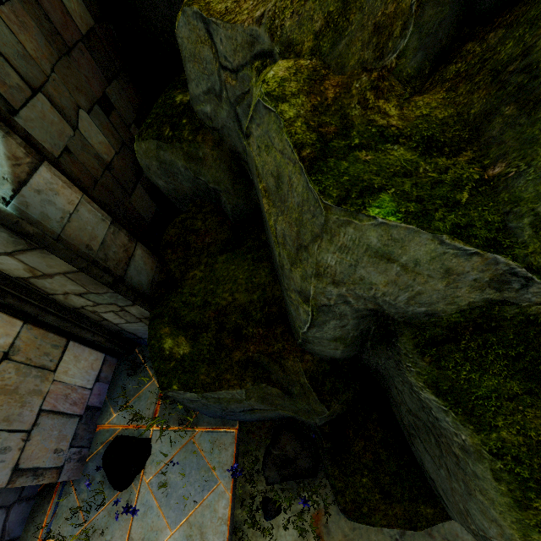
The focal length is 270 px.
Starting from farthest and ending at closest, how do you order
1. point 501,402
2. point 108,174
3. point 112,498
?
1. point 108,174
2. point 112,498
3. point 501,402

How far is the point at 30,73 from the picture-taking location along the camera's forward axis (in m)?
3.24

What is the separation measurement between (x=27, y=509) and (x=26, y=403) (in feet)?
4.97

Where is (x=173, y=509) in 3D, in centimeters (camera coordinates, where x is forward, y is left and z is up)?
(304, 109, -268)

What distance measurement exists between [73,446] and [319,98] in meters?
4.58

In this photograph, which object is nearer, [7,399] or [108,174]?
[7,399]

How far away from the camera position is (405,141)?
1511 millimetres

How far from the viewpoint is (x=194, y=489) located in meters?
3.09

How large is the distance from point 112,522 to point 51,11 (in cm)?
645

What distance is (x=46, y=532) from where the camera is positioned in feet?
10.3

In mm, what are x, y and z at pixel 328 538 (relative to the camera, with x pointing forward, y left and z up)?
(2777, -595, -2756)

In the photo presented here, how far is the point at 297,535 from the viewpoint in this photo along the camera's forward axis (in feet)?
9.31

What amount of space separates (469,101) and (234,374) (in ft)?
8.85

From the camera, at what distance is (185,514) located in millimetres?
2988

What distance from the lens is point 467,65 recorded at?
157 centimetres

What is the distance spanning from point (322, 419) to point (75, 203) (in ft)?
9.97

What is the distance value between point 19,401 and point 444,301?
13.2 ft

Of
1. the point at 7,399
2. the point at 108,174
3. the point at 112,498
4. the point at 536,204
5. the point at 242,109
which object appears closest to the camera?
the point at 536,204

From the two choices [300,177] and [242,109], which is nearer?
[300,177]

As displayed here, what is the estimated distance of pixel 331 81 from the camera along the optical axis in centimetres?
166

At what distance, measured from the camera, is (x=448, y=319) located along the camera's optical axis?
151cm

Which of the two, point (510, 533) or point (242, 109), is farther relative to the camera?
point (242, 109)

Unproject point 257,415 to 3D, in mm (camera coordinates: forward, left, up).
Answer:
(2986, 145, -1600)
